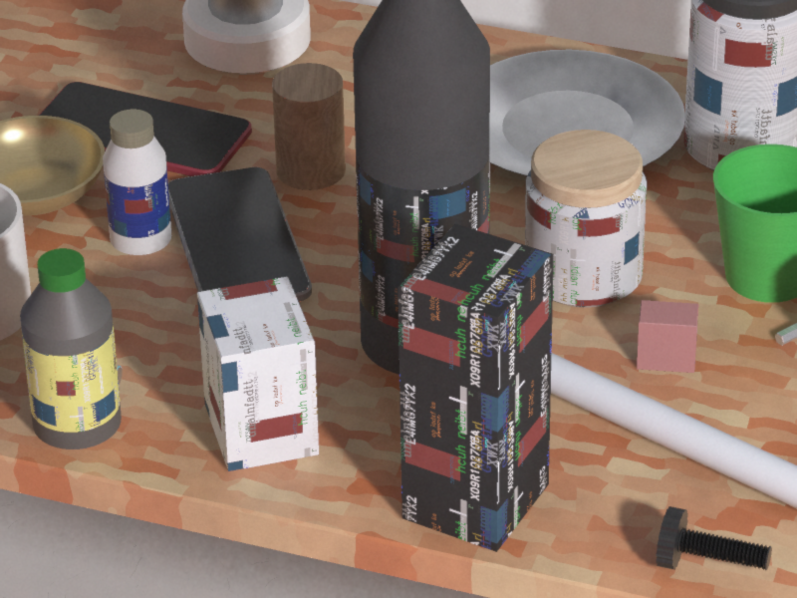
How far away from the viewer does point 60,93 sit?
230.0 centimetres

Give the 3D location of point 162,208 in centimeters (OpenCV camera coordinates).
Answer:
(-16.7, -6.4, 213.6)

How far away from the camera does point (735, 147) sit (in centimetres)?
219.2

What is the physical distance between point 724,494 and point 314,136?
438mm

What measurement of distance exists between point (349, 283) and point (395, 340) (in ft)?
0.36

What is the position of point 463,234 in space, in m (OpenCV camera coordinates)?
(0.040, -0.039, 1.847)

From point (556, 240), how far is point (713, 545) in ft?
0.94

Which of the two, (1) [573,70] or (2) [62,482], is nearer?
(2) [62,482]

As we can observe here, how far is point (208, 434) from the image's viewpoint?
1990 mm

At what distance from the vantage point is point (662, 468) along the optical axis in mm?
1955

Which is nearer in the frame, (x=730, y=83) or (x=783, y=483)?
(x=783, y=483)

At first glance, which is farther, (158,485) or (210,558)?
(210,558)

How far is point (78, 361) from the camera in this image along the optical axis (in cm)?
193.6

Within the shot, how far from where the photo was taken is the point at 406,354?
183.5cm

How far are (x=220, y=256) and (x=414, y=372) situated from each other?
33.0 cm

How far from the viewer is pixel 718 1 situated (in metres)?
2.13

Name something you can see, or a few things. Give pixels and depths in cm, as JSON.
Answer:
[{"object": "box", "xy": [258, 373], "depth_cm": 191.6}, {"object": "block", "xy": [667, 336], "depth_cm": 201.6}]

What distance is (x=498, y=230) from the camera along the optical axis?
216.5 centimetres
